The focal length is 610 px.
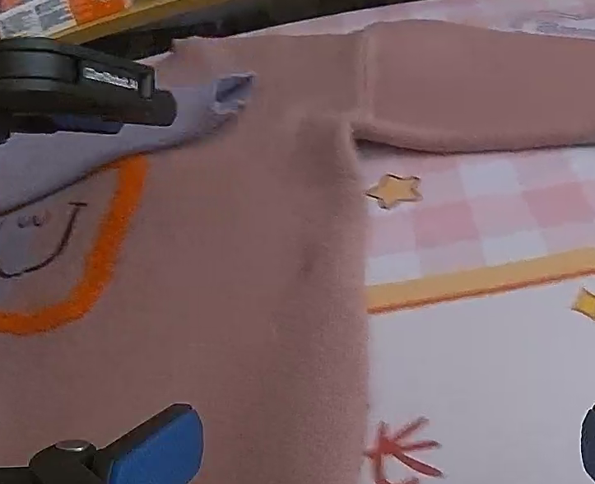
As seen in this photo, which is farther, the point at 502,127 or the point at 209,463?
the point at 502,127

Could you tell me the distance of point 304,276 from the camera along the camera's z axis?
0.245m

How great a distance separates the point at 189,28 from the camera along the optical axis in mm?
703

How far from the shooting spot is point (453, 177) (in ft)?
0.927

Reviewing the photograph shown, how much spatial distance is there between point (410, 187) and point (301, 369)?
0.115 meters

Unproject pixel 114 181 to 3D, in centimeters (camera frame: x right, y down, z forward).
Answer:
(-10.5, -3.5, 34.2)

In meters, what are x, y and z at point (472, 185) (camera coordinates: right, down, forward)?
(0.080, -0.026, 0.275)

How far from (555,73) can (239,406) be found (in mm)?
252

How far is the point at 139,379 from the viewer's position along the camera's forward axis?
0.756ft

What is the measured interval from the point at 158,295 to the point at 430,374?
0.124m

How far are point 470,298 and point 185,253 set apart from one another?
130 millimetres

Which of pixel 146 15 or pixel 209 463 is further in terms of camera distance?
pixel 146 15

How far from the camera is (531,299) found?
21.7 cm

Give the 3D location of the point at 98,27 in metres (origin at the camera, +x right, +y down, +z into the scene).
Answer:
(-0.189, -0.197, 0.526)

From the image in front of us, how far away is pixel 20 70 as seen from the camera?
179 mm

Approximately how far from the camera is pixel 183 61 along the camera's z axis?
446 millimetres

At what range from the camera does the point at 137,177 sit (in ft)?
1.111

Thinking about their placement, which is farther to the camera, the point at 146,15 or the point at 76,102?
the point at 146,15

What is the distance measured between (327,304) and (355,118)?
0.428 ft

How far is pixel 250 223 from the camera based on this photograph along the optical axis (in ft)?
0.931

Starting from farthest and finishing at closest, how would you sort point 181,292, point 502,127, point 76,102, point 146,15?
point 146,15 > point 502,127 > point 181,292 > point 76,102

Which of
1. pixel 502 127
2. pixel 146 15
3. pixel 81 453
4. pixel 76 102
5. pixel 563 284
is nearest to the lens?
pixel 81 453

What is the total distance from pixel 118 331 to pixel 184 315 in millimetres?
31
